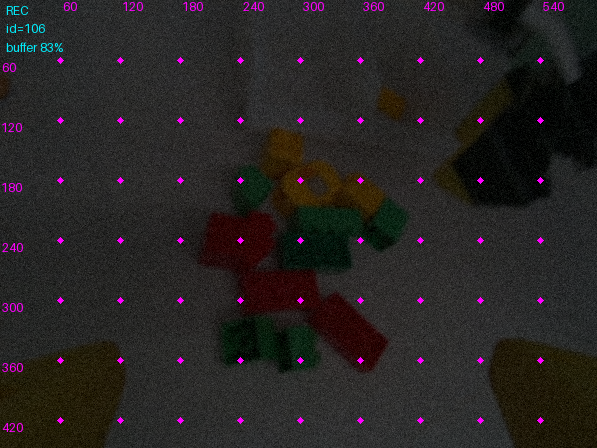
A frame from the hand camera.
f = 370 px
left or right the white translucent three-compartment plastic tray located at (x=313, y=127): right
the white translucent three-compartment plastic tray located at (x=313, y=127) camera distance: 36.8 cm
